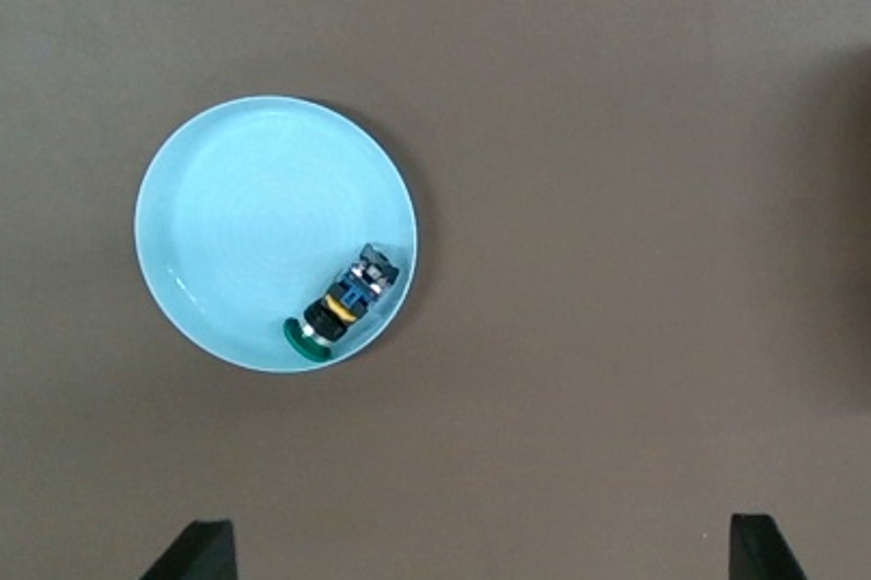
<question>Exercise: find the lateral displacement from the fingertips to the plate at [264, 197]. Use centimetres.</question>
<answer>left: 17.6 cm</answer>
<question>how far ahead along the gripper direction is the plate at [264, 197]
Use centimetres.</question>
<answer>~40.0 cm</answer>
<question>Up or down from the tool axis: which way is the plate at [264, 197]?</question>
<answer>up</answer>
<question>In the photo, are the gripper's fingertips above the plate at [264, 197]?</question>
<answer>no</answer>
